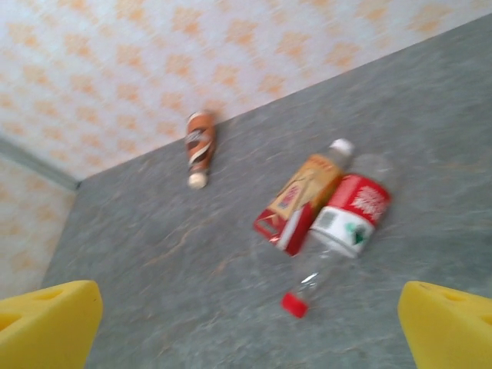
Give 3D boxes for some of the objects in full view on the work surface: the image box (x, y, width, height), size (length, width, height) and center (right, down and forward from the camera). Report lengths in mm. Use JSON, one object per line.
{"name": "clear plastic bottle", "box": [281, 155, 116, 162], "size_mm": [220, 68, 61], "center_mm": [120, 65, 386]}
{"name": "red and yellow carton", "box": [254, 139, 99, 117], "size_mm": [179, 58, 65], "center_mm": [101, 19, 428]}

